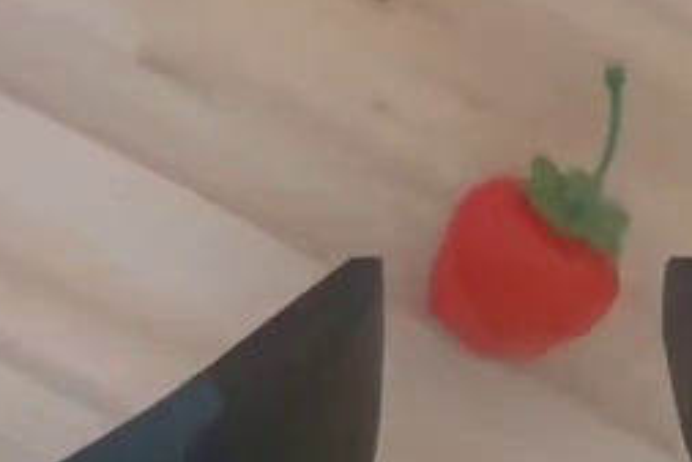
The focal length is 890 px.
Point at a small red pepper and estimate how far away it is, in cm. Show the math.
Position in the image: (523, 280)
Opposite edges: (517, 178), (616, 291)
Span in the image = sqrt((616 - 517)^2 + (291 - 178)^2) = 150 px
True span: about 3.2 cm
Distance = focal length * true span / span in the image = 890 * 3.2 / 150 = 19.0 cm
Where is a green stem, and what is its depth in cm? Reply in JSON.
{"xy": [614, 72], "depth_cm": 22.3}
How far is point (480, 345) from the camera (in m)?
0.210
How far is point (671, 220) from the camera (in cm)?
22.3
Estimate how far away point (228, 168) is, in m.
0.219
